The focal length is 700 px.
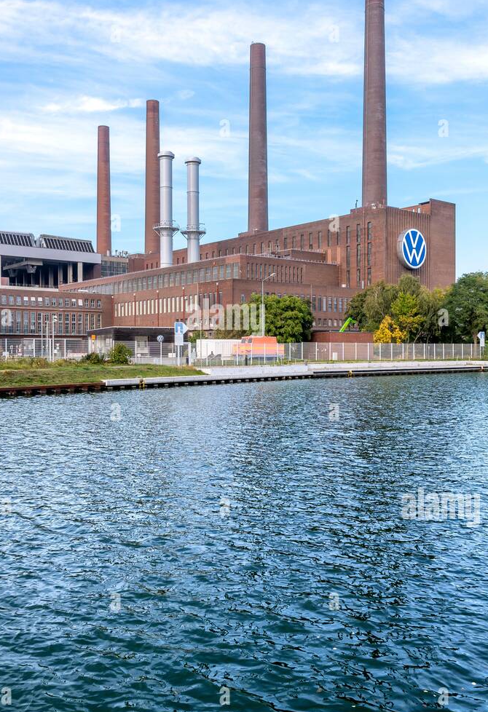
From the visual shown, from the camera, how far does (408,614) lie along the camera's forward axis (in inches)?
469

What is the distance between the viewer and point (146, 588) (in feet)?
42.7

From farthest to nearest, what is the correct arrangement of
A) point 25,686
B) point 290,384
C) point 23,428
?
point 290,384 > point 23,428 > point 25,686

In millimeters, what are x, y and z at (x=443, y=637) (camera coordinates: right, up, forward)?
(3096, -4373, 11035)

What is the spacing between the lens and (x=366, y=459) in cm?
2723

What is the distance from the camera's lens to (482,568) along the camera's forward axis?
14339 millimetres

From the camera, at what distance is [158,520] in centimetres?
1770

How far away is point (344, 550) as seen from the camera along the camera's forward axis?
15.5m

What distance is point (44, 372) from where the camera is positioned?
6771cm

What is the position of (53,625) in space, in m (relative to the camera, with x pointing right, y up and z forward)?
(-3.08, -4.37, 11.33)

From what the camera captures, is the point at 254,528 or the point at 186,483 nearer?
the point at 254,528

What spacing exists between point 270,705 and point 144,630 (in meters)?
2.97

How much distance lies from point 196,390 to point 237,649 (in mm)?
56473

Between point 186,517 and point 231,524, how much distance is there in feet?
4.59

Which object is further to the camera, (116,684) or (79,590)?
(79,590)

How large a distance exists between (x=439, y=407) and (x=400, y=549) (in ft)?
115

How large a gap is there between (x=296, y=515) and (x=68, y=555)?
6187 mm

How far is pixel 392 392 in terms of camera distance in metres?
63.5

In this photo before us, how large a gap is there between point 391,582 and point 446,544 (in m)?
3.05

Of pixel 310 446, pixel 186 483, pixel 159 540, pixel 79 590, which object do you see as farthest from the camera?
pixel 310 446

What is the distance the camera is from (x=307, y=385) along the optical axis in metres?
74.0

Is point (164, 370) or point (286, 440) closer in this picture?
point (286, 440)

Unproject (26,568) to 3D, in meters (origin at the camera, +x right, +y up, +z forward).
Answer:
(-4.38, -4.28, 14.10)
